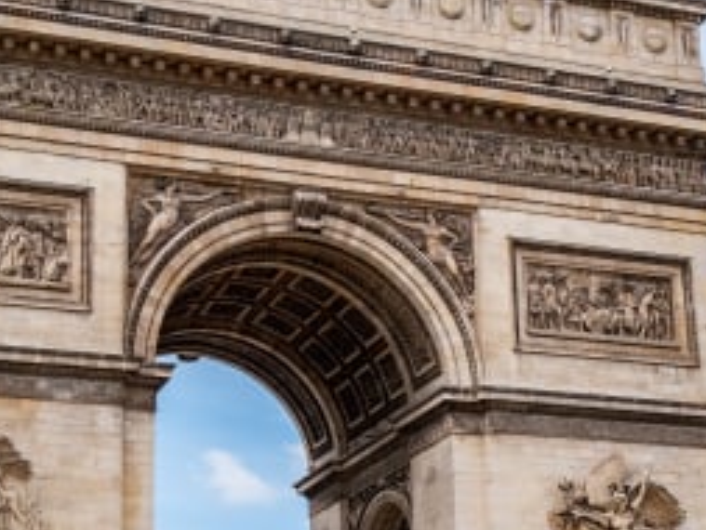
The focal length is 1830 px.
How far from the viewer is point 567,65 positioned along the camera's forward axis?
32146mm

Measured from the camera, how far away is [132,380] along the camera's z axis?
1082 inches

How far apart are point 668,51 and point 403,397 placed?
26.0ft

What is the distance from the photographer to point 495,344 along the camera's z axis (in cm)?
2997

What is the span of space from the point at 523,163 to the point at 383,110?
8.72 ft

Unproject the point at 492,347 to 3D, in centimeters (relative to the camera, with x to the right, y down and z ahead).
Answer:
(227, 134, 2995)

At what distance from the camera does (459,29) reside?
31.6m

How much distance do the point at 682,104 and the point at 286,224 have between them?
766 centimetres

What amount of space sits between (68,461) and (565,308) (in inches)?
356

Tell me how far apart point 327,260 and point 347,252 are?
25.5 inches

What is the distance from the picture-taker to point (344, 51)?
2978 cm

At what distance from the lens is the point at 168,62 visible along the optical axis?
28787 mm

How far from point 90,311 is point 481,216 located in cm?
703

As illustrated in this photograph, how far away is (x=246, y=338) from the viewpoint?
115 ft

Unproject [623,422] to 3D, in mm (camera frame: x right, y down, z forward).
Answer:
(4454, 2600, 30348)

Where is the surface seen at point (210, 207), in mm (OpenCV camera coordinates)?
(-2252, -905, 28959)

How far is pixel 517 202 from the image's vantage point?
3099cm

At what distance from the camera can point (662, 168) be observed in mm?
32350
